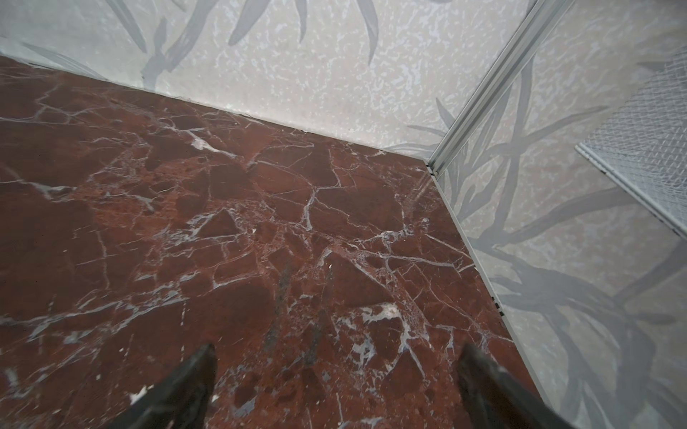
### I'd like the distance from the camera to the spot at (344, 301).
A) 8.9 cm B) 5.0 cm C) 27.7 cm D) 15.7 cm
C) 27.7 cm

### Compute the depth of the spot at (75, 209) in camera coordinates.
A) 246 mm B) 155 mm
A) 246 mm

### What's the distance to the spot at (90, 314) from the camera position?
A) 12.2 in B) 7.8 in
B) 7.8 in

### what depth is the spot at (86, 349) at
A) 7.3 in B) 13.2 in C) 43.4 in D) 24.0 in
A) 7.3 in

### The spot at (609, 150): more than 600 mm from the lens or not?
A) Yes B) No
B) No

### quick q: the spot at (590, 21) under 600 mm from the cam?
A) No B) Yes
B) Yes

